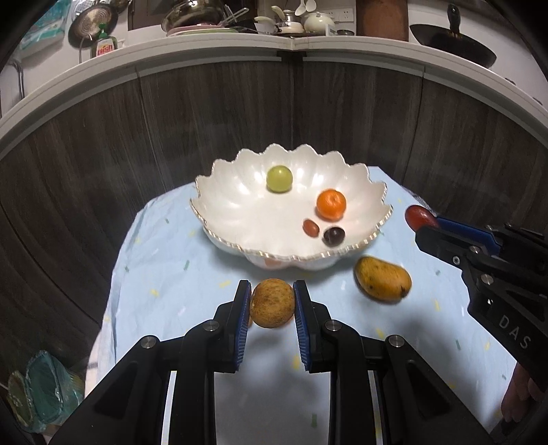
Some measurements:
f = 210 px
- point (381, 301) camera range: 21.5 centimeters
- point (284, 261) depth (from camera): 19.5 centimeters
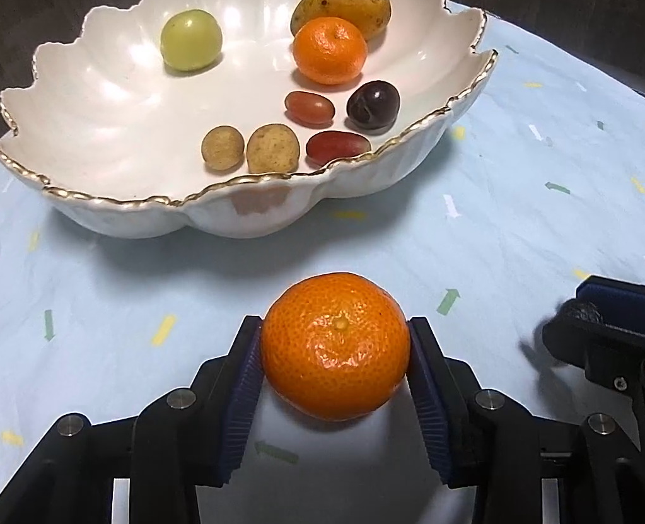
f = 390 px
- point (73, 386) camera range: 13.2 centimeters
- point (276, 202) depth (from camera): 11.4 centimeters
